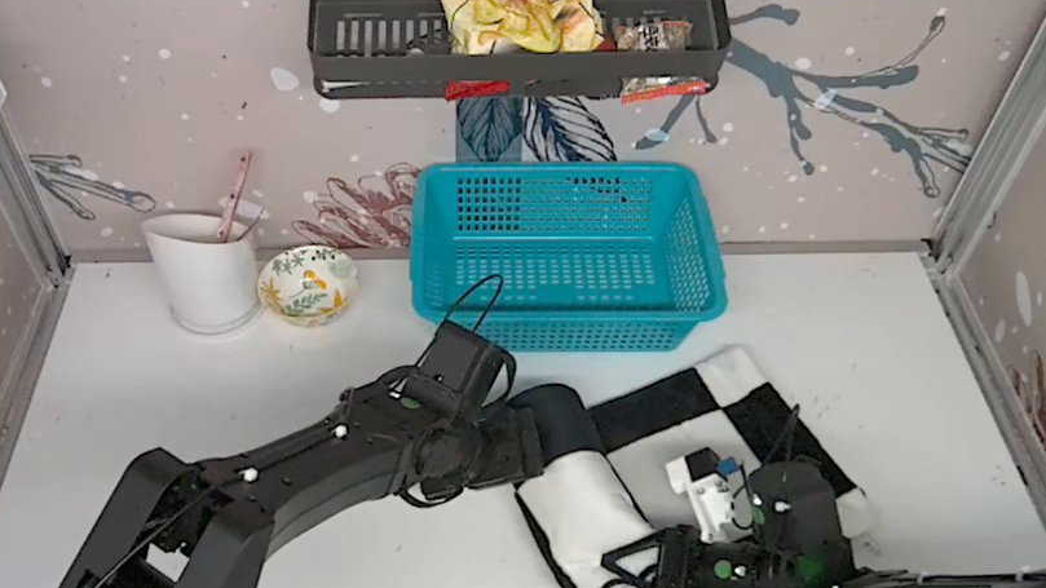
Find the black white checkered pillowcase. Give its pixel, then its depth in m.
(600, 487), 0.931 m
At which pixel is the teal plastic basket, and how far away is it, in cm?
(547, 257), 123.2 cm
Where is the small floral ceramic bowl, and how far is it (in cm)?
(309, 287), 119.4 cm
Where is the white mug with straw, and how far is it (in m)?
(204, 259), 1.062 m
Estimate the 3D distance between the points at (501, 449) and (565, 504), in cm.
11.4
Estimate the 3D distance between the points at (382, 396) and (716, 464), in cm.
34.5
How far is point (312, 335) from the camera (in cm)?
113.3
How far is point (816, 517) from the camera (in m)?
0.743
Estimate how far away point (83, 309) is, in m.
1.195
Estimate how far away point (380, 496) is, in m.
0.680
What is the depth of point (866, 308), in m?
1.202
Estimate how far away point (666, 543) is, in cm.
85.1
